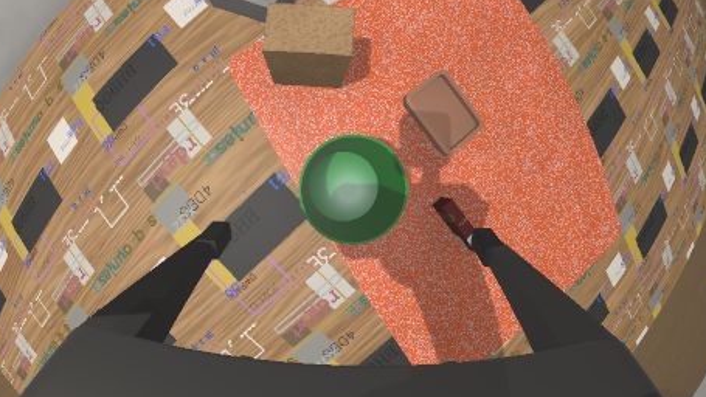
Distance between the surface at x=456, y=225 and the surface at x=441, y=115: 11 cm
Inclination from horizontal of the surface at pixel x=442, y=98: 0 deg
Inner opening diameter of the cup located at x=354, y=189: 7 cm
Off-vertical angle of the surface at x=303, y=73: 0 deg
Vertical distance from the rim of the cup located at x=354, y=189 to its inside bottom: 7 cm
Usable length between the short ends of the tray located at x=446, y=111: 6 cm
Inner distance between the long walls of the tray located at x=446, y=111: 5 cm
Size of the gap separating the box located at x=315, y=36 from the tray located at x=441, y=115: 6 cm
